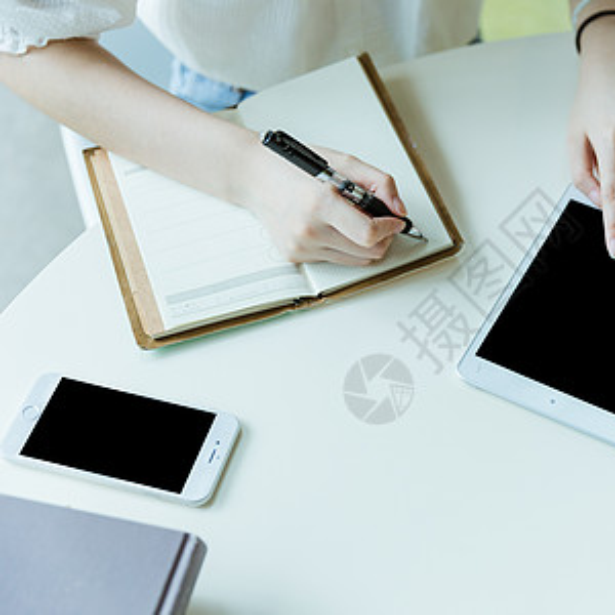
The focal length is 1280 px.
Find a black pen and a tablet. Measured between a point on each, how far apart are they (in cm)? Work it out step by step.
Black pen: pixel (333, 177), depth: about 91.4 cm
Tablet: pixel (601, 320), depth: about 91.9 cm
Difference in the image plane: about 21.8 cm
Depth difference = 91.9 - 91.4 = 0.5 cm
Straight-line distance = sqrt(difference in the image plane^2 + depth difference^2) = sqrt(21.8^2 + 0.5^2) = 21.8 cm
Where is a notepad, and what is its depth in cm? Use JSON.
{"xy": [230, 244], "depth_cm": 94.8}
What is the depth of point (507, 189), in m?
0.995
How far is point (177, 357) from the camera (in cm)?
91.1
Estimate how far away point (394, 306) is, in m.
0.938
